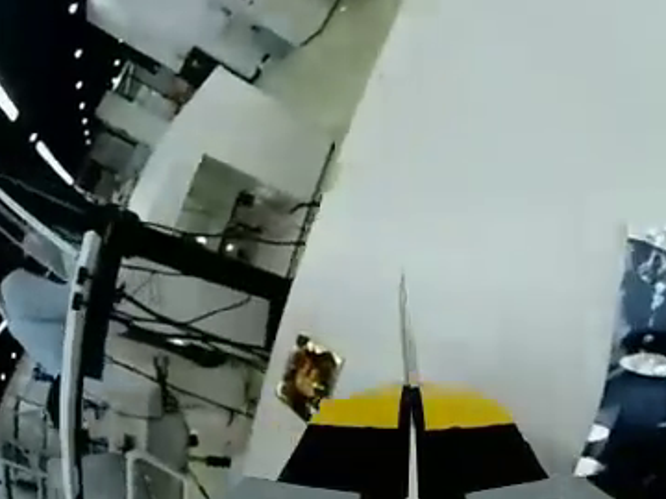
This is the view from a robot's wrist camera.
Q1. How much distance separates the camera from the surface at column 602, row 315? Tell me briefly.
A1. Around 14.7 cm.

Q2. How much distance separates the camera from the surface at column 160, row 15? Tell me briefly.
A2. Around 327.9 cm.

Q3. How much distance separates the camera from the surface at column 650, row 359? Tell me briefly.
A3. Around 11.4 cm.

